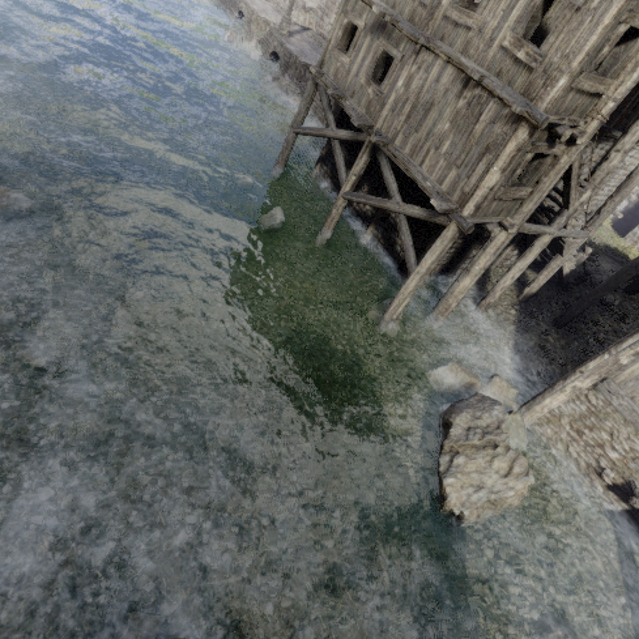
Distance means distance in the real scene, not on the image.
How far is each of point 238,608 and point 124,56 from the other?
26412 mm

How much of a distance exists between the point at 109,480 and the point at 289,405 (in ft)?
14.6

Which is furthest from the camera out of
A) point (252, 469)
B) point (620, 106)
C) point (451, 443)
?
point (620, 106)

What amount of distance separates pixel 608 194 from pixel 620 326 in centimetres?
584

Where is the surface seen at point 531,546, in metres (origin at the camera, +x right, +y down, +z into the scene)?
(5.13, 5.53, 10.27)

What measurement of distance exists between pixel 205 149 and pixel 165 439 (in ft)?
46.6

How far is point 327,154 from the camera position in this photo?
19624 millimetres

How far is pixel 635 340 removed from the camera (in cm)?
1047

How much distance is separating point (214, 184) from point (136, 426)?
11347 millimetres

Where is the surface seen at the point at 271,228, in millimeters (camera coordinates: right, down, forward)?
(-1906, -3544, 16224)

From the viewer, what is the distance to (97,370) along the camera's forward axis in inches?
370

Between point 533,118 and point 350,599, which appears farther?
point 533,118

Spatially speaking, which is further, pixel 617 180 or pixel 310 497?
pixel 617 180

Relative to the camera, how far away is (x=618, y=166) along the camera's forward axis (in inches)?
679

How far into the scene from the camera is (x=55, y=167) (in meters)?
14.0

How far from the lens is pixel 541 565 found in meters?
10.0

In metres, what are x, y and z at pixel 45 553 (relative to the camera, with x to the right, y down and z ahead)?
(-4.54, 3.86, 6.72)

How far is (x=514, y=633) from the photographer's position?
873cm

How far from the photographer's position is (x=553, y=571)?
32.8 feet

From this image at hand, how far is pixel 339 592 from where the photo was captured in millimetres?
8073

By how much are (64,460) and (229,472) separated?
10.4 ft

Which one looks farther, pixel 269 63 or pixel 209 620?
pixel 269 63

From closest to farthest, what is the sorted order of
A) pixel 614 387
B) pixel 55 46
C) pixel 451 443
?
1. pixel 451 443
2. pixel 614 387
3. pixel 55 46
